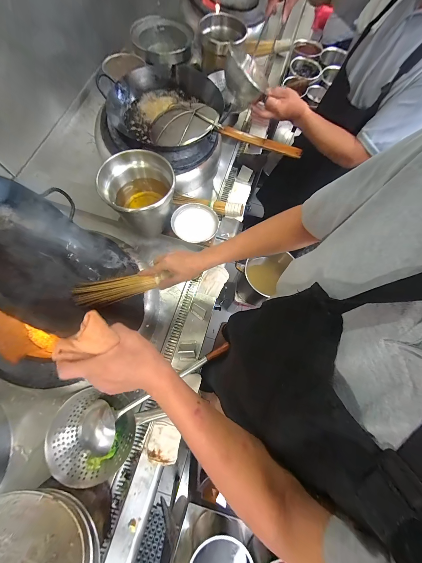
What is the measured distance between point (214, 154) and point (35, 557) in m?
1.353

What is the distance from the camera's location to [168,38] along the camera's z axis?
114.4 centimetres

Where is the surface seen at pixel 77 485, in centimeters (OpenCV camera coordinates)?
(-35.4, 54.0, 55.0)

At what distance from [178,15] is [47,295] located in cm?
177.9

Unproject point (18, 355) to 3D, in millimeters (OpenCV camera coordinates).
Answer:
(-526, 202, 566)

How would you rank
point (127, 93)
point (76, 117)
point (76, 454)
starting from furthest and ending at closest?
point (76, 117) > point (127, 93) > point (76, 454)

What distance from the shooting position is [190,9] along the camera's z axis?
4.132 feet

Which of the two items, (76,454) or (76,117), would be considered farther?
(76,117)

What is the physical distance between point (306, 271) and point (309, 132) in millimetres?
625

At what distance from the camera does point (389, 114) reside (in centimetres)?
58.3

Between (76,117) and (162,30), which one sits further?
(162,30)

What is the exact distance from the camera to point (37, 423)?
2.214 ft

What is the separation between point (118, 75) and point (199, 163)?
0.618 metres

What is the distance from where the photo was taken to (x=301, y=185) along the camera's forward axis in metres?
1.163

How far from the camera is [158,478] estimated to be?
61.7 centimetres

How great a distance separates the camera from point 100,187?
0.613 metres

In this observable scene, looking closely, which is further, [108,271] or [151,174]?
[151,174]

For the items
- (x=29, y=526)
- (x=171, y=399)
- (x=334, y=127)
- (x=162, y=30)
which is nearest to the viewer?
(x=171, y=399)

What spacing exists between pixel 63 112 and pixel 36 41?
22.9 cm

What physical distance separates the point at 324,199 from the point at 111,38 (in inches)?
70.32

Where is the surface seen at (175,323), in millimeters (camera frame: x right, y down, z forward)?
(-135, 159, 781)

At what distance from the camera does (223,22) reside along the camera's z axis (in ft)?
3.361

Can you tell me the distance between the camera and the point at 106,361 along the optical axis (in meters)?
0.292
